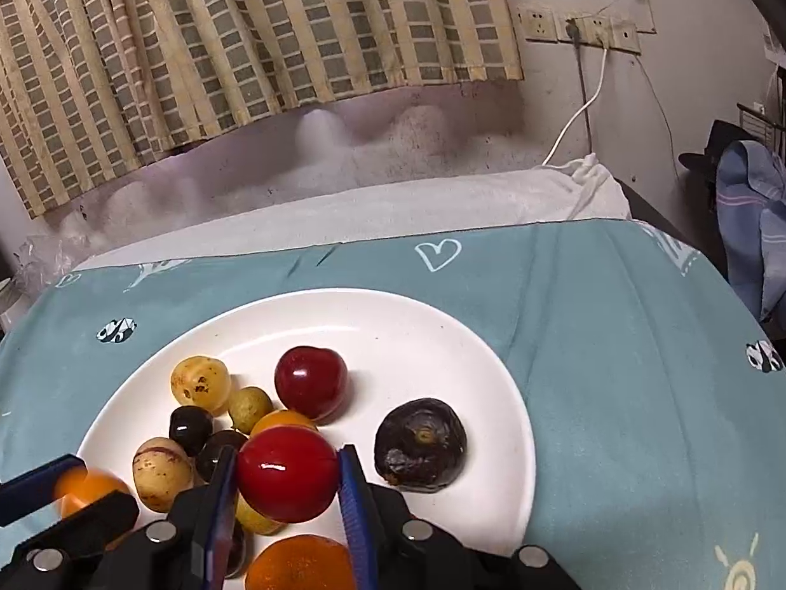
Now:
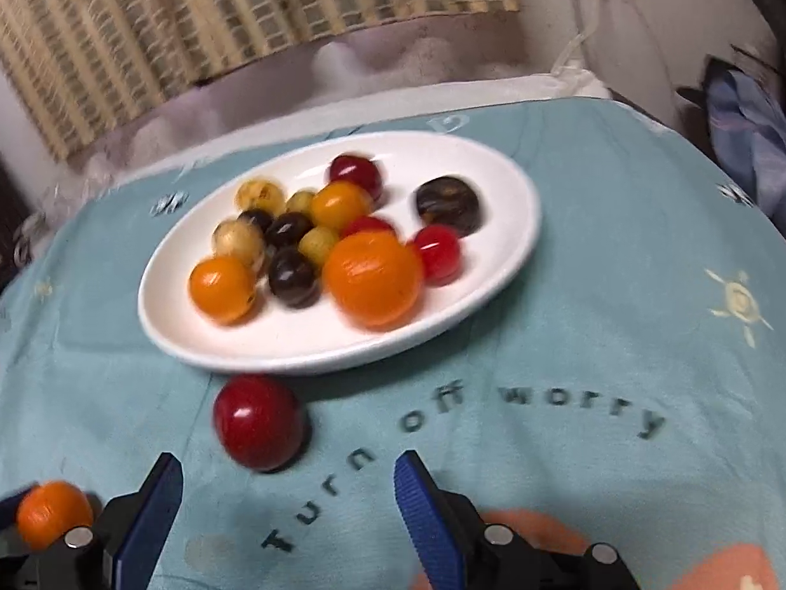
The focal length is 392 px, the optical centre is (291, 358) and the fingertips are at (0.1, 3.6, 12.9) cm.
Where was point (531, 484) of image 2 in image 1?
out of view
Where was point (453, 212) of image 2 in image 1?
[428, 468]
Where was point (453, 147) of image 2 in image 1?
[438, 329]
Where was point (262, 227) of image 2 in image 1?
[193, 445]
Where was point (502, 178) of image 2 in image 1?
[497, 400]
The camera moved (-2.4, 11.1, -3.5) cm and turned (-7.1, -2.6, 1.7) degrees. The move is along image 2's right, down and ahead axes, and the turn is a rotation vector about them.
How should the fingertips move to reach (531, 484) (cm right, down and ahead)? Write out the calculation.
Same point in image 1: out of view, so can't triangulate
Depth by eye ≈ 11.4 cm
Right of the camera ≈ 8.5 cm
Down from the camera ≈ 4.5 cm
From the fingertips = (right, down, depth) − fingertips = (8.5, 4.5, 11.4) − (0.1, 3.6, 12.9) = (8.4, 0.9, -1.5) cm
Between the fingers? no
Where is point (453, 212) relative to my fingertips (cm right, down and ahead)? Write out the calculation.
Same point in image 1: (428, 468)
Lens distortion: too large to triangulate
Depth by eye ≈ 19.7 cm
Right of the camera ≈ 9.2 cm
Down from the camera ≈ -8.2 cm
From the fingertips = (right, down, depth) − fingertips = (9.2, -8.2, 19.7) − (0.1, 3.6, 12.9) = (9.1, -11.8, 6.8) cm
Between the fingers? no
